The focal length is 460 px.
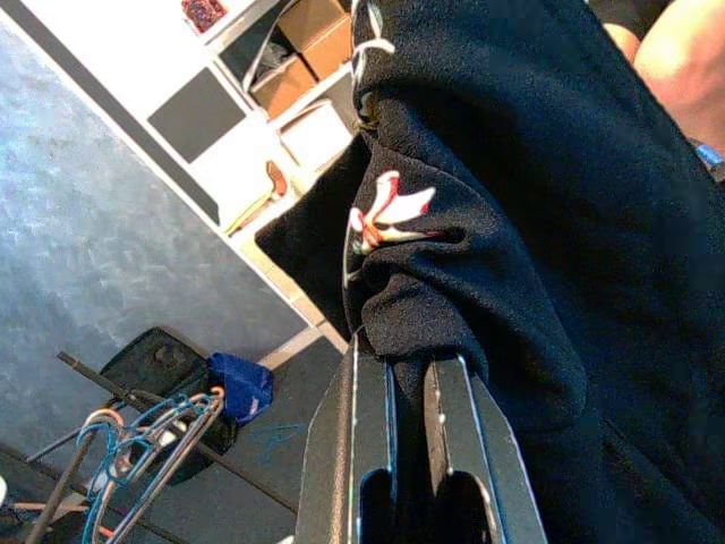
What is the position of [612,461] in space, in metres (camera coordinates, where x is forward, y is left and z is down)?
(0.111, -0.061, 0.047)

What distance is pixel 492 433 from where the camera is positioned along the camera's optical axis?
0.230 feet

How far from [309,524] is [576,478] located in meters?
0.07

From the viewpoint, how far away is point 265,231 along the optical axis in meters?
0.14

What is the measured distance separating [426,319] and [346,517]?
36mm

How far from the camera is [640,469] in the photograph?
11.3 centimetres

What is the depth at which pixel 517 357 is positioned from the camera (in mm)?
96

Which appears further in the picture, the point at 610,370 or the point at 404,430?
the point at 610,370

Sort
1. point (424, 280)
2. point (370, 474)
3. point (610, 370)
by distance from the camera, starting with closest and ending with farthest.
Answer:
point (370, 474) → point (424, 280) → point (610, 370)

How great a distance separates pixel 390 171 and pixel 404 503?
0.213 feet

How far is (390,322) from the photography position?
3.43 inches

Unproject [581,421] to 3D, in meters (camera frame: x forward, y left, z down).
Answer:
(0.100, -0.048, 0.033)

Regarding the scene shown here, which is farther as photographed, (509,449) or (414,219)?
(414,219)

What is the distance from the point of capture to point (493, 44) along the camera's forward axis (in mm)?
102

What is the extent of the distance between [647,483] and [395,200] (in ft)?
0.31

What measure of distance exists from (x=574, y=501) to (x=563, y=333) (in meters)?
0.04

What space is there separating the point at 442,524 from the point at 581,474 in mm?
46

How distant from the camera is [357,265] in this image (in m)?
0.10

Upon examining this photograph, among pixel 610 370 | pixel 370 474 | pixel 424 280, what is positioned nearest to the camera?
pixel 370 474

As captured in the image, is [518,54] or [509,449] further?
[518,54]

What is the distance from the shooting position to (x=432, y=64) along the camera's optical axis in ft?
0.33

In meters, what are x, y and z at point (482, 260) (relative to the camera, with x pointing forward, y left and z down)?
(0.093, -0.024, -0.002)

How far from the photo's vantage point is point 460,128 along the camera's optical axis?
10.7 cm
